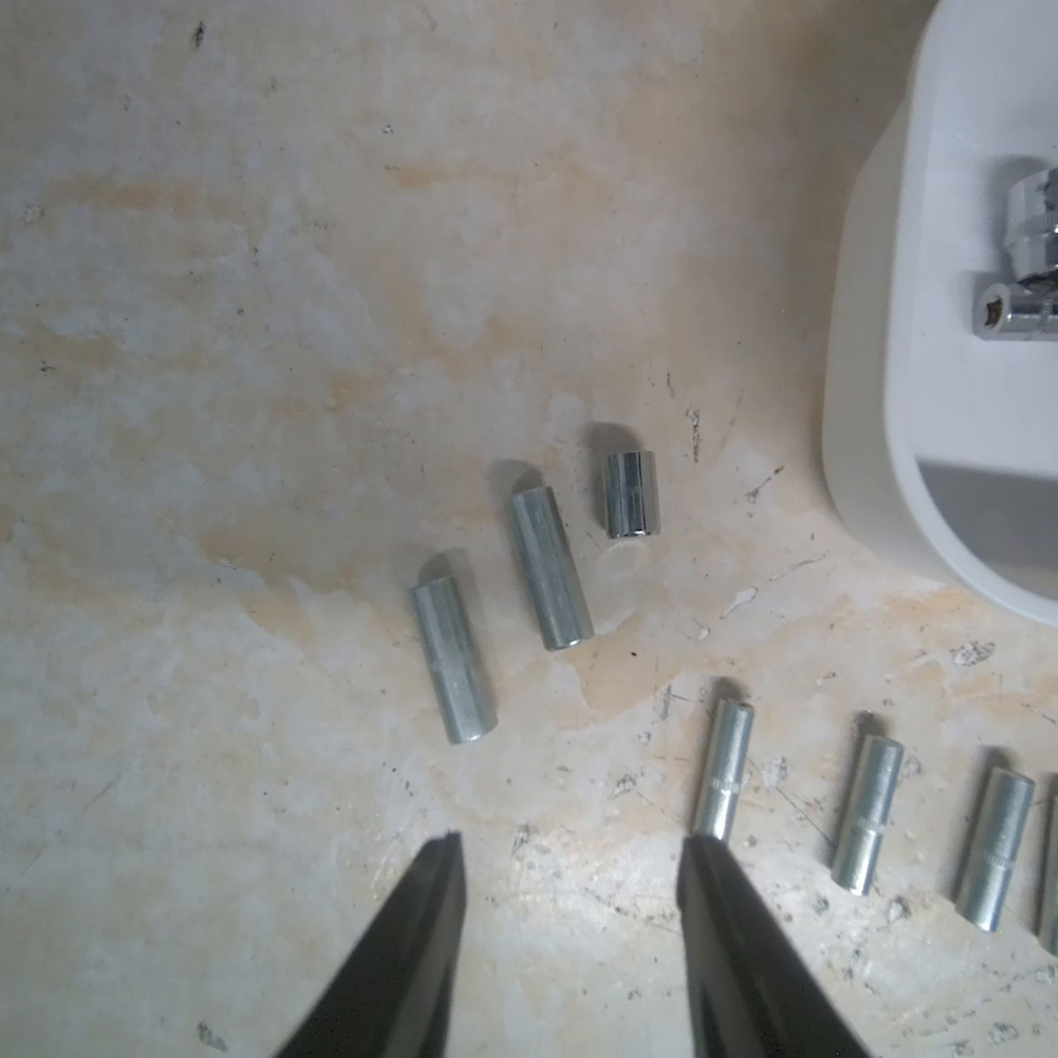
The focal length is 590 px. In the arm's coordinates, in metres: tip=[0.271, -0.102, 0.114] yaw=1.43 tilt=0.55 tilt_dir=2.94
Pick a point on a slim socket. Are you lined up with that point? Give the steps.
Slim socket: at (882, 755)
Where the gripper would land: (577, 720)
Error right in the image ≈ 0.099 m
Error up in the image ≈ -0.010 m
Image right, in the arm's axes = (cos(yaw), sin(yaw)) = (cos(1.43), sin(1.43)) = (0.140, 0.990)
Image up, in the arm's axes = (-sin(yaw), cos(yaw)) = (-0.990, 0.140)
Move = error right * image right + error up * image up = 0.099 * (0.140, 0.990) + (-0.010) * (-0.990, 0.140) = (0.024, 0.097) m
New position = tip + move = (0.271, -0.102) + (0.024, 0.097) = (0.295, -0.005) m
Distance to move = sqrt(0.024^2 + 0.097^2) = 0.100 m
Lined up (within 0.02 m)? 0.100 >= 0.02, so no
